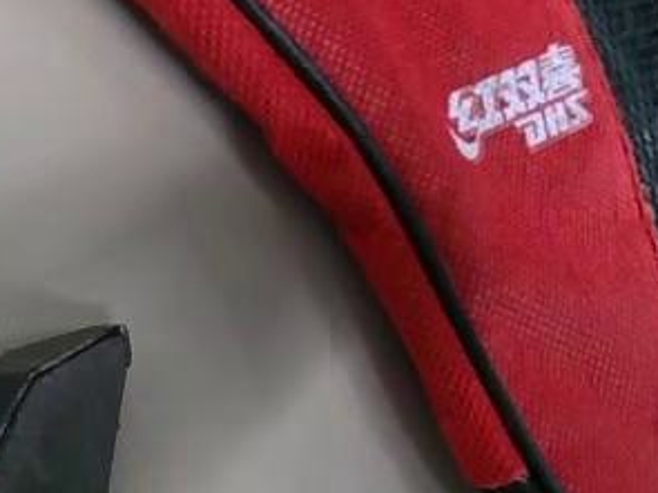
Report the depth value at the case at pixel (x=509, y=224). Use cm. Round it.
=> Looks like 13 centimetres.
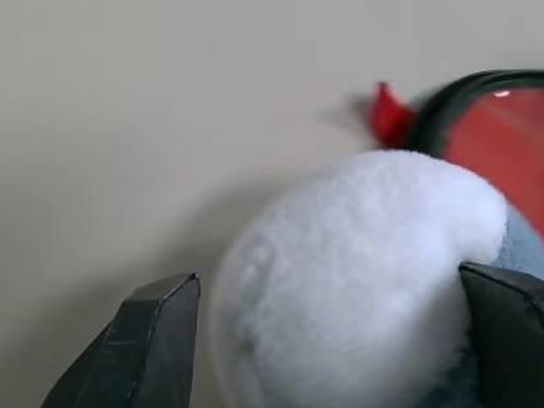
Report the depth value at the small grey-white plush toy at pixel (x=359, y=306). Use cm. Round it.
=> Looks like 9 centimetres.
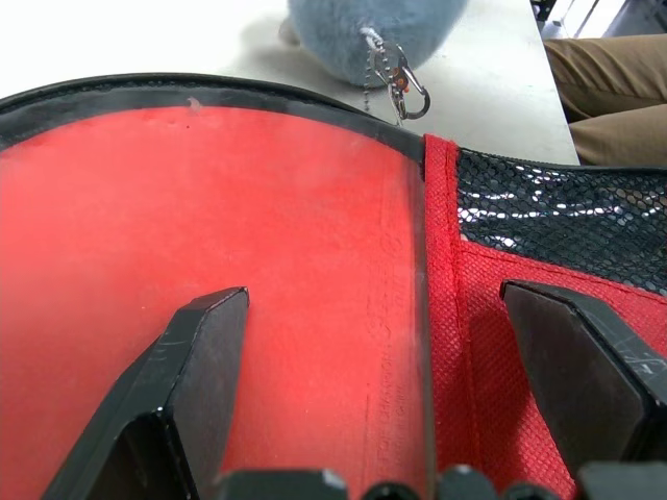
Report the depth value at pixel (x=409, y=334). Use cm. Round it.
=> Looks like 11 centimetres.
